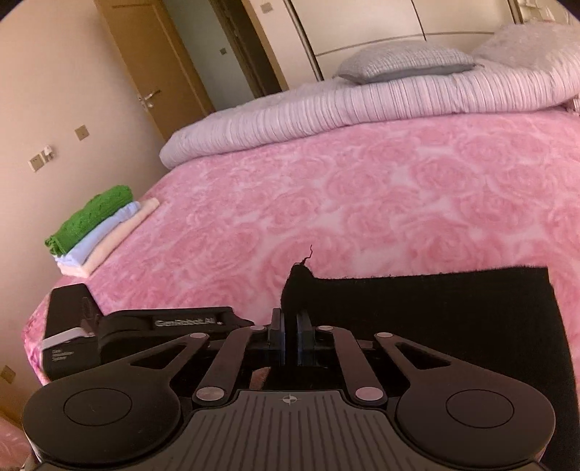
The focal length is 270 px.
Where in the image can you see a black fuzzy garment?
[453,319]

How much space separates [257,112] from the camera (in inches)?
30.75

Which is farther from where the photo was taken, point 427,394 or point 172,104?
point 172,104

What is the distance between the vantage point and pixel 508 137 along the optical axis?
0.390 metres

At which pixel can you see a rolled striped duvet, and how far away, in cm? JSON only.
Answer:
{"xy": [326, 112], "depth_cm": 66.7}

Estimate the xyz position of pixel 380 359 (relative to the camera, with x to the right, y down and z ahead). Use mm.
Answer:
(28, 34, 78)

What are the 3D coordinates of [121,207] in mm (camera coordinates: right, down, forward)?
(-486, -124, 651)

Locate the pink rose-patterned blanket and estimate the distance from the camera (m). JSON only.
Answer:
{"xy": [362, 199], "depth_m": 0.403}

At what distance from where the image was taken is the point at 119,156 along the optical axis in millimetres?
1597

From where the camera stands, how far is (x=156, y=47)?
150.7 centimetres

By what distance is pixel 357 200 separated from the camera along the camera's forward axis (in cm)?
40.4

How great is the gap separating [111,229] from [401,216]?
27.18 inches

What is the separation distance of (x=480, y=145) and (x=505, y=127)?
13.7cm

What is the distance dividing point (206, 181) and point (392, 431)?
812mm

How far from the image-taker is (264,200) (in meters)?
0.512

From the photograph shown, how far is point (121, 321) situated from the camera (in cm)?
12.1

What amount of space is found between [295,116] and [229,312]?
69.6 cm

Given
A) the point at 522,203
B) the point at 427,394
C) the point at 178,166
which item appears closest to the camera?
the point at 427,394

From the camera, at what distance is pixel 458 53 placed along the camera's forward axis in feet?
1.778

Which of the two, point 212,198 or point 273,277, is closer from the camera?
point 273,277
